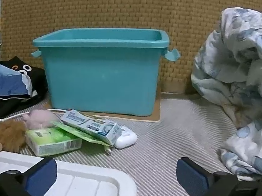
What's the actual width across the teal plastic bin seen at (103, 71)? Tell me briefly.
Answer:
roughly 0.223 metres
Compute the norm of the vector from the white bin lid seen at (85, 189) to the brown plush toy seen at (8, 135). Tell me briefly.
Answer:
It comes to 0.154 metres.
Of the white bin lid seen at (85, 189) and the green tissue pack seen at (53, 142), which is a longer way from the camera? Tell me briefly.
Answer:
The more distant is the green tissue pack.
